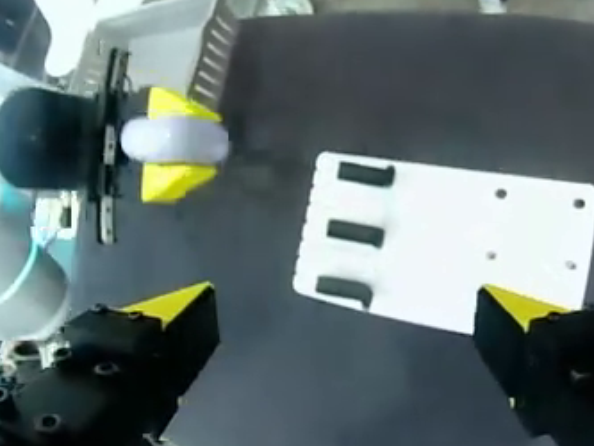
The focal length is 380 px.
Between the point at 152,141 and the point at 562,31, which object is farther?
the point at 562,31

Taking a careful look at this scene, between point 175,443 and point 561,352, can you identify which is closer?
point 561,352

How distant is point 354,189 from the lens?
1.277 ft

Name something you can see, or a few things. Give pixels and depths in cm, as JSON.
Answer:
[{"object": "case", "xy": [168, 143], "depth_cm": 18.2}, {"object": "white board", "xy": [493, 252], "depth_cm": 31.8}]

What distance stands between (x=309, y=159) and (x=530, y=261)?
0.26 m

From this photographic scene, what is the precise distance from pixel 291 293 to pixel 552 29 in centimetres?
41.0

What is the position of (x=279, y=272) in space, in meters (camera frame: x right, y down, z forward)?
(-0.021, 0.056, 0.432)

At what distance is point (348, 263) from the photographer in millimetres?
390

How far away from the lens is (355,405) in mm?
382

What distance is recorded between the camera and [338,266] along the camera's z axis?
0.40m

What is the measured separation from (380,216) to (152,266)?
0.35m

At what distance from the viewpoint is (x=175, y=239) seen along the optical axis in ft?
1.69

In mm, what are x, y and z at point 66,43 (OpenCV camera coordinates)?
(-1200, -806, 1479)

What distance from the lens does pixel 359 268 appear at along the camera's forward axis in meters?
0.38

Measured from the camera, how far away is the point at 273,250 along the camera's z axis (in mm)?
436

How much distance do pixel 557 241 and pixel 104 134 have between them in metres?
0.38

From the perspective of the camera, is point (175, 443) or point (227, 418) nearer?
point (227, 418)

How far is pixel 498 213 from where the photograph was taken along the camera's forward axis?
0.32 meters
